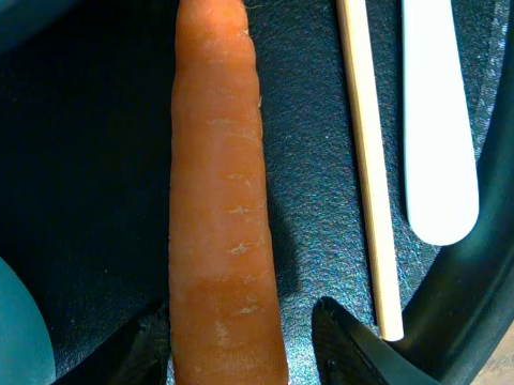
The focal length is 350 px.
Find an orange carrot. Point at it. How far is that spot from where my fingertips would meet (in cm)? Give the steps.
Where the fingertips would meet: at (239, 315), depth ~ 9.5 cm
Orange carrot: at (226, 337), depth ~ 7.3 cm
Ahead = object depth - fingertip depth = 7.3 - 9.5 = -2.2 cm
Right of the fingertips ~ -0.2 cm
Down from the fingertips ~ -0.3 cm
Distance = sqrt(ahead**2 + right**2 + down**2) = sqrt((-2.2)**2 + (-0.2)**2 + (-0.3)**2) = 2.2 cm
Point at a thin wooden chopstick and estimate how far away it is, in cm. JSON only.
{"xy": [352, 16], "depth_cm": 9.4}
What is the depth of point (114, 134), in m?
0.094
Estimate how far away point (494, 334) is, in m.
0.100
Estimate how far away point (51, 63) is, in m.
0.090
